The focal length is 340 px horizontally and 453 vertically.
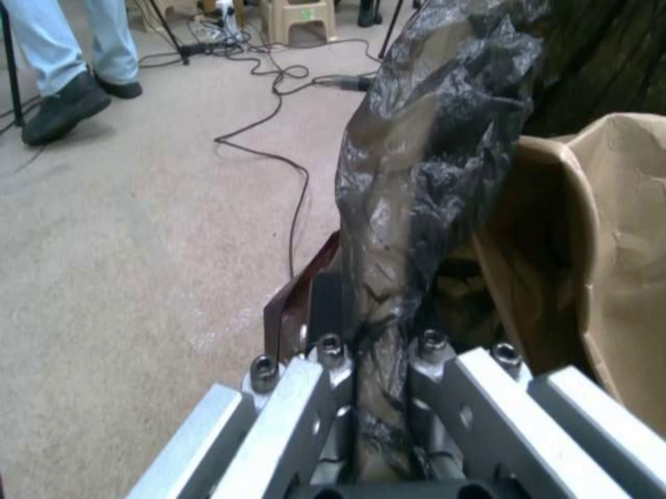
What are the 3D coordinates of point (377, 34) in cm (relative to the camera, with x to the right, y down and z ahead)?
(27.2, -99.8, 206.0)

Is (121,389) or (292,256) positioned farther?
(292,256)

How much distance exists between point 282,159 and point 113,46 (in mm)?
853

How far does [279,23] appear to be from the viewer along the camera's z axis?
1.883m

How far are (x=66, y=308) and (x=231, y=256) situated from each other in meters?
0.344

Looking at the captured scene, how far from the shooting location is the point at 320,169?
1.089 meters

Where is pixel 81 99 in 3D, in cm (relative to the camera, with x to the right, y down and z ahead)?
(-86.2, -40.1, 116.7)

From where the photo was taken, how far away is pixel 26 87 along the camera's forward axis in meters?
1.489

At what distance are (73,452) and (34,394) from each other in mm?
141

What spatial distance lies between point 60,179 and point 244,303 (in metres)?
0.754

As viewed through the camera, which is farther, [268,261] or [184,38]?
[184,38]

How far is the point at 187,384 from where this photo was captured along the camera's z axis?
23.76 inches

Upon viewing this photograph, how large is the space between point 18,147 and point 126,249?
70.2 cm

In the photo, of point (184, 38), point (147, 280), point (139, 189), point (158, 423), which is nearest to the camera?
point (158, 423)

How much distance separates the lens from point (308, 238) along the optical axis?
2.845 ft

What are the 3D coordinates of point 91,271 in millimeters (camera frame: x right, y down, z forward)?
(-557, 28, 786)

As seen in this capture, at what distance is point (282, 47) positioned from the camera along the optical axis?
1894 mm

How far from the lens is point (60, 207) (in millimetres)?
948

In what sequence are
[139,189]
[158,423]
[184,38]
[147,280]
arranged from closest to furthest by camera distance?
[158,423] → [147,280] → [139,189] → [184,38]

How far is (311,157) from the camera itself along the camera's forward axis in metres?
1.136

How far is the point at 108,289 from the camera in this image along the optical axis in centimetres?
75.1

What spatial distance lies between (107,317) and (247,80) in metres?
1.144

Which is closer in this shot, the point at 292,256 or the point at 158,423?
the point at 158,423
